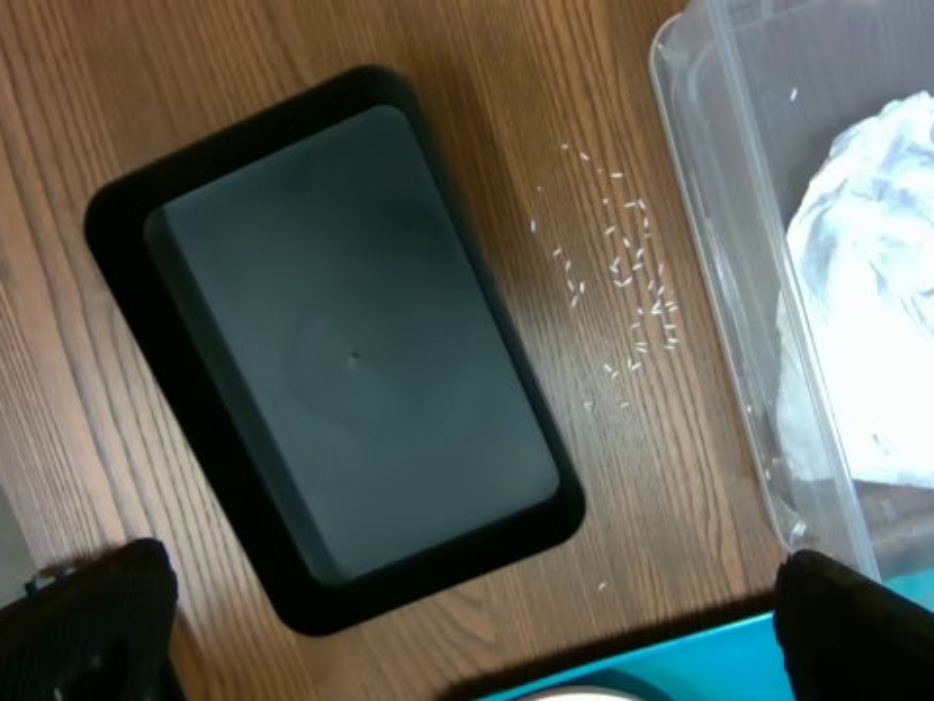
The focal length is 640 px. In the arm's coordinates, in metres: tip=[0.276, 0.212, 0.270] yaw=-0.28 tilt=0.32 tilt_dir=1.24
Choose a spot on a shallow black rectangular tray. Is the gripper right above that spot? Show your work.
Shallow black rectangular tray: at (327, 592)
Where the gripper would land: (469, 346)
Gap right in the image ≈ -0.087 m
Gap up in the image ≈ -0.155 m
Image right, in the arm's axes = (cos(yaw), sin(yaw)) = (cos(-0.28), sin(-0.28)) = (0.961, -0.276)
Image up, in the arm's axes = (-sin(yaw), cos(yaw)) = (0.276, 0.961)
Move = gap right * image right + gap up * image up = -0.087 * (0.961, -0.276) + (-0.155) * (0.276, 0.961) = (-0.126, -0.125) m
Target = tip + move = (0.276, 0.212) + (-0.126, -0.125) = (0.150, 0.087) m
Length of the move = sqrt((-0.126)^2 + (-0.125)^2) = 0.177 m
Lined up (within 0.02 m)? 0.177 >= 0.02, so no
